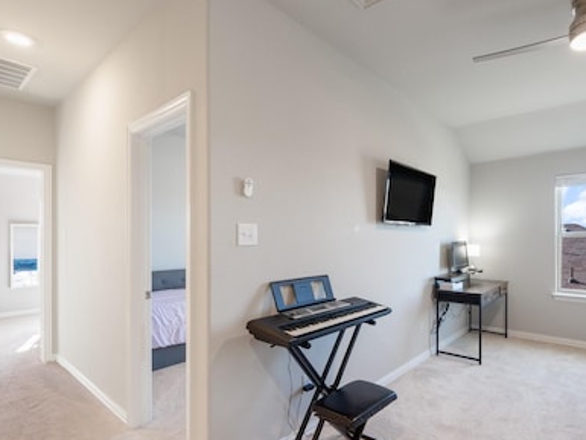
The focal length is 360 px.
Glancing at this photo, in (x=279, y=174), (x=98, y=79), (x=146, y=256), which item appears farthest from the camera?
(x=98, y=79)

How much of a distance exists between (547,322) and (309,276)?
11.9 feet

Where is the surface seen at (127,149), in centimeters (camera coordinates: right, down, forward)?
(-111, -48, 273)

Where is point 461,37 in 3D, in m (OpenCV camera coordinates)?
(1.20, -1.28, 2.39)

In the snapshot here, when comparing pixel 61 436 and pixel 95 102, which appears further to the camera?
pixel 95 102

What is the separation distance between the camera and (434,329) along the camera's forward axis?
3.78m

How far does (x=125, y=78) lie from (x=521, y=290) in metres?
4.81

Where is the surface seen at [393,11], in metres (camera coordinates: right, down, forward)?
(0.65, -1.30, 2.21)

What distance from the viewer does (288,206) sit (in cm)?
230

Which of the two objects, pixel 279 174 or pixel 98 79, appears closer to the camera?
pixel 279 174

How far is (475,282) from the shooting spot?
433cm

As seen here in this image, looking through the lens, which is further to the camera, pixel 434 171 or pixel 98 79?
pixel 434 171

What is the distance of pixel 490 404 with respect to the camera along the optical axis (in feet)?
8.48

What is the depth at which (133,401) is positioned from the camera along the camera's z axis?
8.63ft

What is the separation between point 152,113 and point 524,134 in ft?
13.1

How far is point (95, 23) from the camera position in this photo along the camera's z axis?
2.66m

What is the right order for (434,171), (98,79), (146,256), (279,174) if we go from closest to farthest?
(279,174), (146,256), (98,79), (434,171)

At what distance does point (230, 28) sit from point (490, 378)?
3480 mm

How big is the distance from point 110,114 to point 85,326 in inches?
71.2

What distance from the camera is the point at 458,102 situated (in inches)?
139

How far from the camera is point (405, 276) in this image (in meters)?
3.34

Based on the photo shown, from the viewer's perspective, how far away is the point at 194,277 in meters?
2.00

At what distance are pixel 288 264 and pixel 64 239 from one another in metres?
2.68
